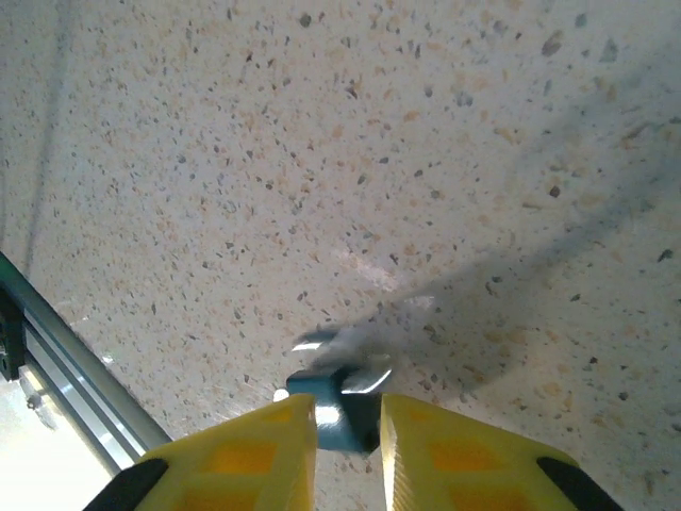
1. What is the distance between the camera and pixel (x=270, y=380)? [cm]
approximately 14.8 cm
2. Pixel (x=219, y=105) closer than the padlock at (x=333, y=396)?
no
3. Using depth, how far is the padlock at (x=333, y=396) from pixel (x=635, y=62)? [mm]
approximately 97 mm
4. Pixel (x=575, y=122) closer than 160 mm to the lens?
yes
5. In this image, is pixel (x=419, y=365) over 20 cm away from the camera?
no
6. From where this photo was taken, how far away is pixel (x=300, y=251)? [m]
approximately 0.127 m
